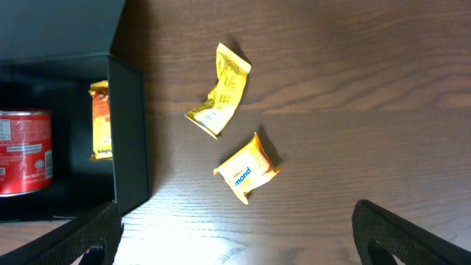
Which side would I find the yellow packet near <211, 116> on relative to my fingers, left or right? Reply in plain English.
For alignment with the yellow packet near <211, 116>, the direction of travel is left.

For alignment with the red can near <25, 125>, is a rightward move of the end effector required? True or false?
False

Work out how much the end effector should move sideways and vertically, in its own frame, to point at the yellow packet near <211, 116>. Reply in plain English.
Aligning the claw with the yellow packet near <211, 116> in the end effector's frame takes 2.8 cm left and 3.5 cm down.

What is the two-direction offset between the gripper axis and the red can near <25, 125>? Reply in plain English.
The sideways and vertical offset from the gripper's axis to the red can near <25, 125> is 25.3 cm left and 4.1 cm down.

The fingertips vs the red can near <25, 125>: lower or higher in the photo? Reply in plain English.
In the photo, the fingertips appear lower than the red can near <25, 125>.

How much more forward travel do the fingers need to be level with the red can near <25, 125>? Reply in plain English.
Measured along the approach axis, the fingertips are short of the red can near <25, 125> by 18.9 cm.

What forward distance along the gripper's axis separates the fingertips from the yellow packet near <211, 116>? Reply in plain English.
The approach depth from the fingertips to the yellow packet near <211, 116> is about 20.4 cm.

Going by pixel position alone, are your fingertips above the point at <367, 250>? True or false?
True.

